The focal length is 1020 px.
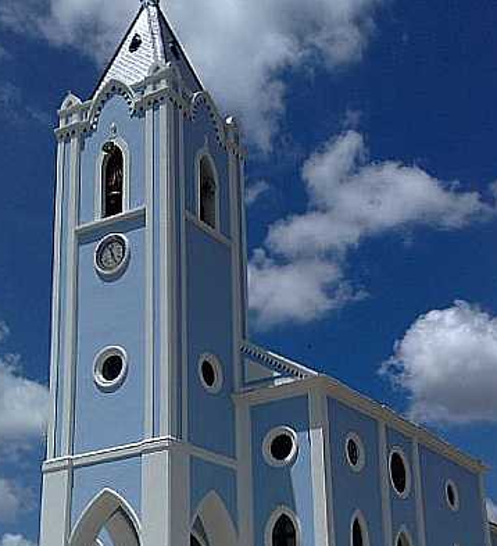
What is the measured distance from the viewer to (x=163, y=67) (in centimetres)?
2628

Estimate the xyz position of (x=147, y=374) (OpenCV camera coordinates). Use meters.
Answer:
(-2.27, 2.29, 23.11)

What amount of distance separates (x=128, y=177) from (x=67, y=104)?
11.7ft

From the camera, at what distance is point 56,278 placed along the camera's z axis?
2633 centimetres

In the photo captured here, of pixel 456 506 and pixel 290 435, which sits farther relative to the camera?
pixel 456 506

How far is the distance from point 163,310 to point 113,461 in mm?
3599

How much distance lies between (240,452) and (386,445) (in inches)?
170

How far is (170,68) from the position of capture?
2606 cm

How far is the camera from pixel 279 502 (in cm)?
2325

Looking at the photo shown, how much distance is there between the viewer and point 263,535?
23112mm

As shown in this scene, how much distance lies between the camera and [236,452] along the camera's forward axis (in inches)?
953

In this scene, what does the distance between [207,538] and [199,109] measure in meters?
11.1

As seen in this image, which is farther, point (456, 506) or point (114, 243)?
point (456, 506)

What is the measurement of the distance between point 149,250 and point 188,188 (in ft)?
7.65

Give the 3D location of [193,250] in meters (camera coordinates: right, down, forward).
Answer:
(-1.35, -0.54, 25.41)

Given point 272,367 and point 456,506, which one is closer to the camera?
point 272,367

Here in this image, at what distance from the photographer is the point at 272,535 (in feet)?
75.8

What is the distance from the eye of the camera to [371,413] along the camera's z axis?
25.7 meters

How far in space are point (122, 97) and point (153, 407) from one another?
8705mm

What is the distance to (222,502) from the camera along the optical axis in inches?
915

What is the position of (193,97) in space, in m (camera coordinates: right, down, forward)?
(-1.42, -4.54, 27.04)
